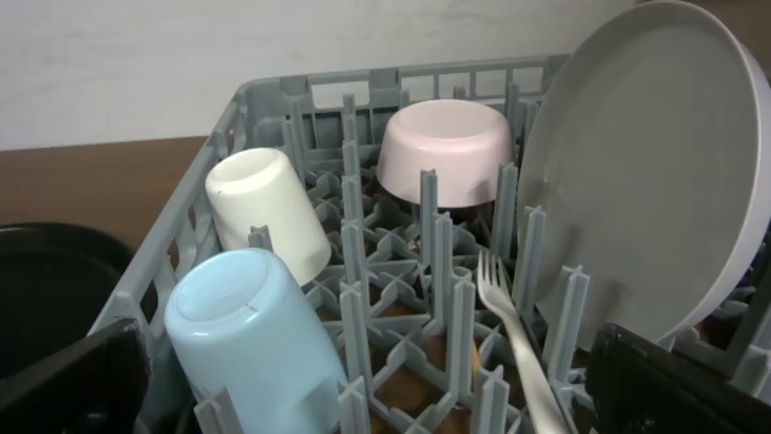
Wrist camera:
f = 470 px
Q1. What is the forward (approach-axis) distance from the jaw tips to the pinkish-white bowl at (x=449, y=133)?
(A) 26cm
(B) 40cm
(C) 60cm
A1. (A)

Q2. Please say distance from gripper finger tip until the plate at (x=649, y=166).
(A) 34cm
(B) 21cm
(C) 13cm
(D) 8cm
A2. (B)

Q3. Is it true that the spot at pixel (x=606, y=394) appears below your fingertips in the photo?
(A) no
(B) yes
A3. (B)

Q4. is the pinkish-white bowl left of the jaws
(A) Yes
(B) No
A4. (B)

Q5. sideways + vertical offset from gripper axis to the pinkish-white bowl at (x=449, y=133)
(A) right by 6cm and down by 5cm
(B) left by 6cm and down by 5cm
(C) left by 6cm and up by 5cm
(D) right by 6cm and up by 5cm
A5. (A)

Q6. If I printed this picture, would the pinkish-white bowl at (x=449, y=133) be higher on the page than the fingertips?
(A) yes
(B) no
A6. (A)

